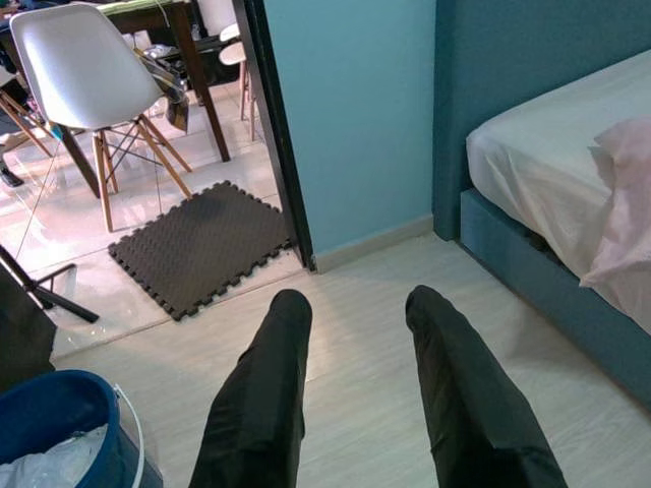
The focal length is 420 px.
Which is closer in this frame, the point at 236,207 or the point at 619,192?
the point at 619,192

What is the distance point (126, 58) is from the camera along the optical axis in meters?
1.316

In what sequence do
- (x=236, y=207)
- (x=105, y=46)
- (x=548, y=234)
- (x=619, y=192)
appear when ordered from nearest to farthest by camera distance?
(x=619, y=192) < (x=548, y=234) < (x=105, y=46) < (x=236, y=207)

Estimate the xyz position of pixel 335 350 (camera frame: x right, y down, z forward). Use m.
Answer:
(0.014, 0.268, 1.040)

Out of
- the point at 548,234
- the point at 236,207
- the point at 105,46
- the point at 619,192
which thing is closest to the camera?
the point at 619,192

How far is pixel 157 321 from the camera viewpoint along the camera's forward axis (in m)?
1.192

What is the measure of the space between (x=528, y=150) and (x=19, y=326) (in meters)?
1.265

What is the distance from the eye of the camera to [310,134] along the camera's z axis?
3.351 feet

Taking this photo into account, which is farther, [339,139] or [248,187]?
[248,187]

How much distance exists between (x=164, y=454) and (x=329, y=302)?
0.532m

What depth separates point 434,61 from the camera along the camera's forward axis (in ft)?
3.378

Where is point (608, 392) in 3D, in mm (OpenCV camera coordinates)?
(579, 313, 865)

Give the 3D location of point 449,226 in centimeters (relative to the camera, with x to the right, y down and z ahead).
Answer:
(35.7, -4.9, 125.1)

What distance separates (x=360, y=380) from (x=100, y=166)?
121.1 cm

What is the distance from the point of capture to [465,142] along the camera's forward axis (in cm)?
108.6

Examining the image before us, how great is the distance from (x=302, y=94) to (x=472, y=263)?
66.8cm

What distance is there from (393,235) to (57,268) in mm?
1152

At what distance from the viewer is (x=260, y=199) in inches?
63.72

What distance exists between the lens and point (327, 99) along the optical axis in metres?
0.986

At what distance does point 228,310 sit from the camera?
1194 millimetres

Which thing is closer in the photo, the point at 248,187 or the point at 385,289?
the point at 385,289

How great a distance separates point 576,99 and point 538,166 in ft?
0.962

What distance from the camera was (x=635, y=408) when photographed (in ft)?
2.747
